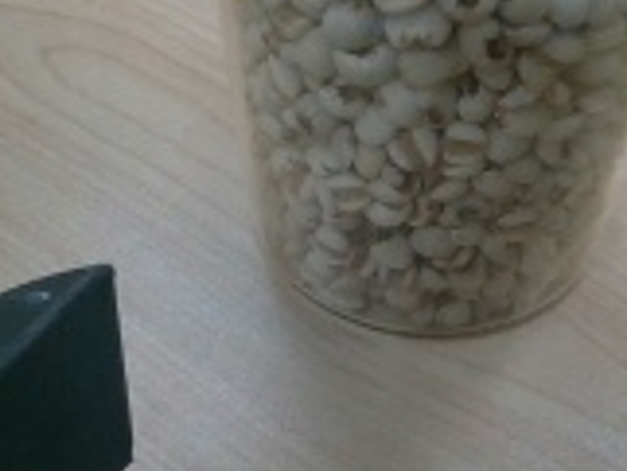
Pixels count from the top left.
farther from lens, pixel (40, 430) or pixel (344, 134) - pixel (344, 134)
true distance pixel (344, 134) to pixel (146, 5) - 0.118 metres
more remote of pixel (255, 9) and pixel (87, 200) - pixel (87, 200)
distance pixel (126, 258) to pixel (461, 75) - 0.087 metres
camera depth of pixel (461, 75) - 0.111 metres
